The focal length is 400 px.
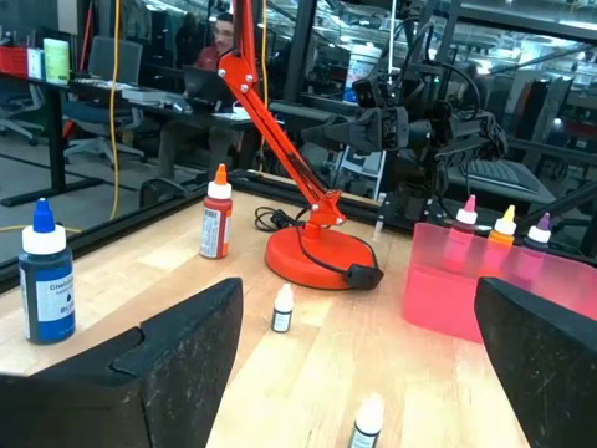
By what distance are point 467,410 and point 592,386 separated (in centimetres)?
32.0

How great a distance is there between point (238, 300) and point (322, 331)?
12.88 inches

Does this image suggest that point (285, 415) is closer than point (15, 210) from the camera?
Yes

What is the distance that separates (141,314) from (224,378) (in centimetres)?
33.6

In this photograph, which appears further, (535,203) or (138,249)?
(535,203)

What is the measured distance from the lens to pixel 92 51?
3428 millimetres

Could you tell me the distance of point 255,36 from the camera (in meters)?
0.558

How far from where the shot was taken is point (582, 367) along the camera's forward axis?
6.5cm

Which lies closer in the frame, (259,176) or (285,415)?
(285,415)

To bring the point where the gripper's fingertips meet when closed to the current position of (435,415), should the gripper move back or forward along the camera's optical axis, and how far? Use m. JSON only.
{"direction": "forward", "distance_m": 0.217}

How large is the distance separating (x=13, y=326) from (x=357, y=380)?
29.9 cm

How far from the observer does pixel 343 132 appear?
54.9cm

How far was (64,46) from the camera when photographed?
7.113 ft

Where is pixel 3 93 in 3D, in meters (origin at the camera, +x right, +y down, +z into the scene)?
(-2.535, -1.119, 3.624)

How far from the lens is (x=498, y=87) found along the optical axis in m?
3.237

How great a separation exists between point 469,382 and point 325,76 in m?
1.225

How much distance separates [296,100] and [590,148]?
3181 millimetres

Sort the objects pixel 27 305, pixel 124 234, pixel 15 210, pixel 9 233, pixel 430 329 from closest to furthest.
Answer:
pixel 27 305 → pixel 430 329 → pixel 124 234 → pixel 9 233 → pixel 15 210

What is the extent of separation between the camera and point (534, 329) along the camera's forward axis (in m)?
0.077

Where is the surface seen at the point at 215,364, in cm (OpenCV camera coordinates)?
(-1.8, 3.0, 8.8)

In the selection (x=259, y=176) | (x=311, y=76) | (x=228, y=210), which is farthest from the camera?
(x=311, y=76)

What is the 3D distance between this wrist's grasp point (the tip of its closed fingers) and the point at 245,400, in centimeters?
24.4

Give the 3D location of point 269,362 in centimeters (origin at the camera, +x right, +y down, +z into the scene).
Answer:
(-2.5, 12.3, 35.8)

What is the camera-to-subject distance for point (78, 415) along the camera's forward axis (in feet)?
0.159

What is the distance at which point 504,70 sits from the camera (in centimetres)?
317.4

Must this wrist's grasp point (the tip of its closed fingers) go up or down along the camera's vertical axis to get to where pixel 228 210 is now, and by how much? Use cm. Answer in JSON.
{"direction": "up", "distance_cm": 3.6}

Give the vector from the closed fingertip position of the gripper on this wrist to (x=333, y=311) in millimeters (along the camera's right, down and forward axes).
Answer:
(23, 79, 344)
